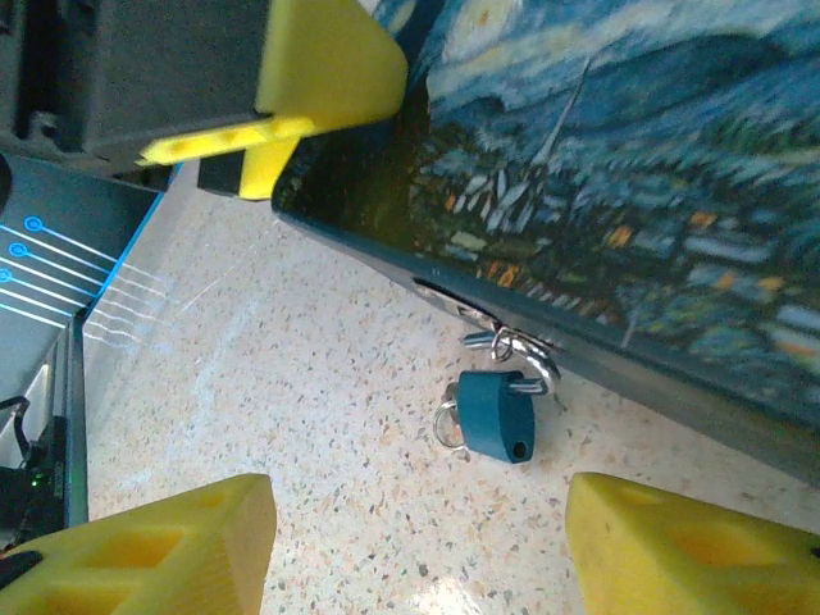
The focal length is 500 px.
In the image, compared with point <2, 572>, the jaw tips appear higher.
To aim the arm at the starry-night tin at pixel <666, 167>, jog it 3.1 cm to the right and 6.1 cm up.
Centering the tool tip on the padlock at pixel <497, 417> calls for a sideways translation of 2.1 cm to the right.
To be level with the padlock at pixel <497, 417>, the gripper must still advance 3.7 cm.
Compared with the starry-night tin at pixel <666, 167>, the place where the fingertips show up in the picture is lower.
